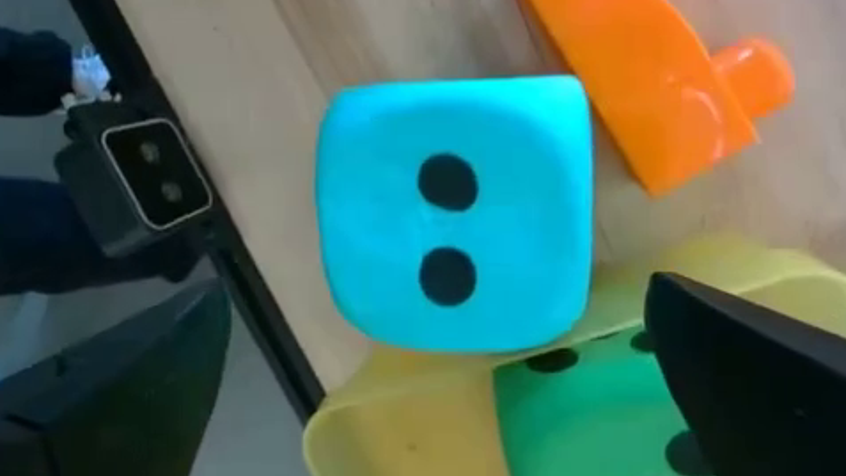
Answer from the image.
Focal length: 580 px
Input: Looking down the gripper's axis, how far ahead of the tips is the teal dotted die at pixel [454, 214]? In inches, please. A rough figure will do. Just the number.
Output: 2
